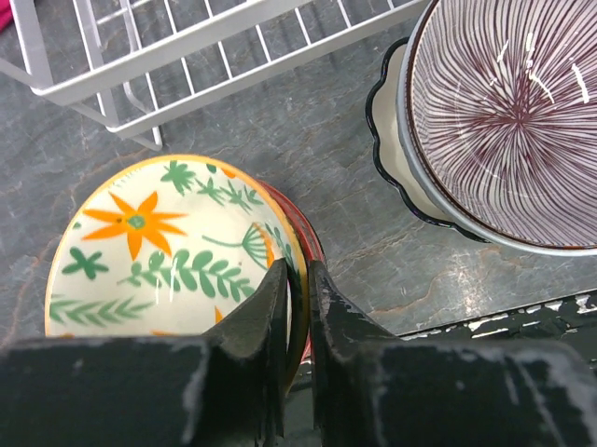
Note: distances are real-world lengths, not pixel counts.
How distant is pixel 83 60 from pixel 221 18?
209mm

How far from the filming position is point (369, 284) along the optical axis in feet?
0.81

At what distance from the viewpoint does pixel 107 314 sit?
16.9 cm

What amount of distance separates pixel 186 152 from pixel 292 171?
0.09m

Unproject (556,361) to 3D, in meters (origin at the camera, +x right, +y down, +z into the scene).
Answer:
(0.023, 0.013, 0.032)

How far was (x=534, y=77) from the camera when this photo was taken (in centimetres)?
16.1

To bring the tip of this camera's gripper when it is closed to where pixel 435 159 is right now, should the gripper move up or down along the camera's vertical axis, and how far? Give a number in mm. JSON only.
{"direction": "up", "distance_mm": 45}

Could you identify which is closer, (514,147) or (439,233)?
(514,147)

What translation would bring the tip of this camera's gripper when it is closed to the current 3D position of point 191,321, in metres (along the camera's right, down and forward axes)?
(-0.054, 0.030, 0.033)

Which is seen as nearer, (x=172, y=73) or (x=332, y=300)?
(x=332, y=300)

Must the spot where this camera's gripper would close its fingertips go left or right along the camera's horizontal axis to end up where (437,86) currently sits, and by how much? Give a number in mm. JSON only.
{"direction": "right", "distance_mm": 60}

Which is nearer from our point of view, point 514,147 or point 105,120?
point 514,147

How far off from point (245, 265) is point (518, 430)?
15.9cm

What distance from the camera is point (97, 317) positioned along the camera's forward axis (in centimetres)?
16.5

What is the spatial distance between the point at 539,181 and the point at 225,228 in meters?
0.15

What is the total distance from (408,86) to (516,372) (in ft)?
0.38

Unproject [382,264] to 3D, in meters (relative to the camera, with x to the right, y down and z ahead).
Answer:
(0.053, 0.028, 0.247)

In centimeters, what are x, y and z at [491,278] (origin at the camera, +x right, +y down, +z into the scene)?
(12.1, 3.6, 23.5)

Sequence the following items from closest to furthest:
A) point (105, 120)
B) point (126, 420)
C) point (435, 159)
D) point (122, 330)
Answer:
point (126, 420)
point (435, 159)
point (122, 330)
point (105, 120)

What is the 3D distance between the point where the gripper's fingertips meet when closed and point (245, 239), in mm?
41

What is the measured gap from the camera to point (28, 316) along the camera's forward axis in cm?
29.0

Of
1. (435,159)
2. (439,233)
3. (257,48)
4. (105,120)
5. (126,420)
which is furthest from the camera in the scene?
(257,48)

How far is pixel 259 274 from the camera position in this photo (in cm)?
17.8

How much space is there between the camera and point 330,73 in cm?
26.3

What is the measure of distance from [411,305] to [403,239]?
0.04 m

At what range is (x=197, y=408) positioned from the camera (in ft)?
0.11

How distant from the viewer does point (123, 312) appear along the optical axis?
0.569 ft
